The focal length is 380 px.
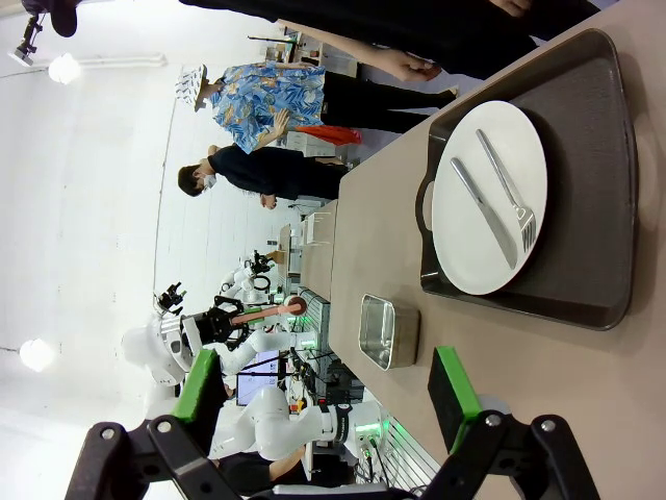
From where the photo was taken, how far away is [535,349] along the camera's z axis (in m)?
0.379

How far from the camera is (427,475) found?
2.689ft

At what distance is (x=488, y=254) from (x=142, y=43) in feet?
15.835

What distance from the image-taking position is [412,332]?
0.644m

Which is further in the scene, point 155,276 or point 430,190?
point 155,276

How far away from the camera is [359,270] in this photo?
1029mm

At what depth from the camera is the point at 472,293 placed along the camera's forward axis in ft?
1.539

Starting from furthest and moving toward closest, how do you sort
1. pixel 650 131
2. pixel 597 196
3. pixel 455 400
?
pixel 597 196
pixel 650 131
pixel 455 400

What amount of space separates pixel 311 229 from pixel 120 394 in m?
3.228

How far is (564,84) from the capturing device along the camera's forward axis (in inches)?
13.42

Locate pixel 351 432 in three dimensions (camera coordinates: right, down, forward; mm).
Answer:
(51, 546, 1088)

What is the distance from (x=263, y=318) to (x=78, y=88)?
15.036 feet

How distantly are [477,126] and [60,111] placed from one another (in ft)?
16.001

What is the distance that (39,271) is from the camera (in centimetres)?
346.5

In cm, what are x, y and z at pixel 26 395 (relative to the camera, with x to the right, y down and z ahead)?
(-389.1, 174.7, 337.7)

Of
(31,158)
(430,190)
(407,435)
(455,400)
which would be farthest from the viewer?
(31,158)

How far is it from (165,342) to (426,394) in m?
0.550

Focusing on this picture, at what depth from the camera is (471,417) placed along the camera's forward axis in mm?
96

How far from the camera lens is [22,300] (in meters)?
3.388

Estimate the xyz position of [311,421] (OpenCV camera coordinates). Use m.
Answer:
(-0.070, 0.496, 1.066)

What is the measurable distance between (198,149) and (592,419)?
14.335 ft

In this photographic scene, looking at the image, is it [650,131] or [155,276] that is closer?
[650,131]

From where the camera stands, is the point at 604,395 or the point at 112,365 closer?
the point at 604,395
